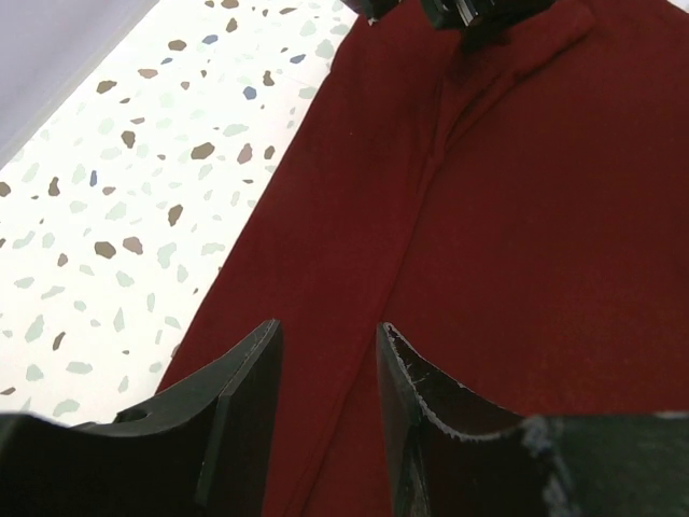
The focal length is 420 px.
What's the distance from my viewpoint to pixel x=122, y=310? Reply in plain English.
Pixel x=122, y=310 lies at roughly 31.2 cm from the camera.

is pixel x=497, y=206 further away than 19 cm from cam
yes

For this image, is the camera closer to pixel x=146, y=235 or not, when compared with pixel x=577, y=375?
no

what's the real distance pixel x=173, y=335 to pixel x=497, y=206
Reply in plain English.
The Euclidean distance from pixel x=173, y=335 to pixel x=497, y=206 measures 26.3 cm.

Need the closer of pixel x=173, y=335 and pixel x=321, y=99 to the camera. Reply in plain English.
Between pixel x=173, y=335 and pixel x=321, y=99, the one closer to the camera is pixel x=173, y=335.

the depth at pixel x=72, y=61? Reply in plain English.
Pixel x=72, y=61 sits 40.2 cm from the camera.

